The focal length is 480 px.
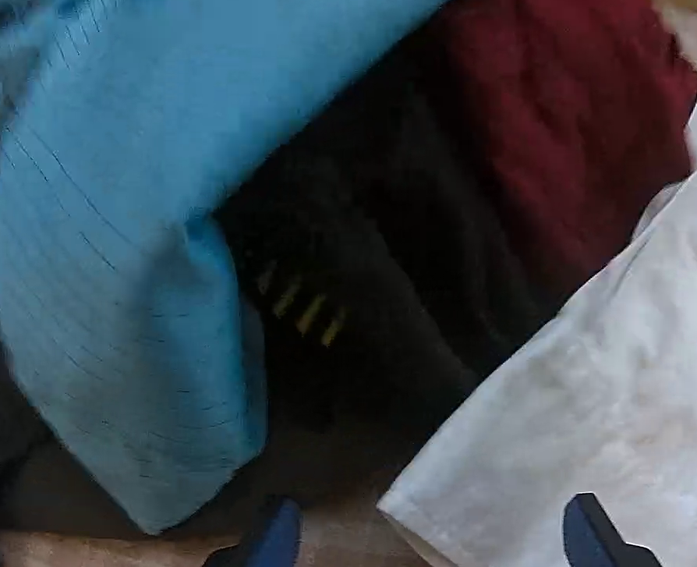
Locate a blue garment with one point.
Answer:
(165, 156)

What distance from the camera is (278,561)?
3.37 inches

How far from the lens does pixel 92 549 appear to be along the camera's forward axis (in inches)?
5.61

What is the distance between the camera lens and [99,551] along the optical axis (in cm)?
14.2

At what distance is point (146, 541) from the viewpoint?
0.467ft

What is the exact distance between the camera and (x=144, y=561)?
14.0 cm
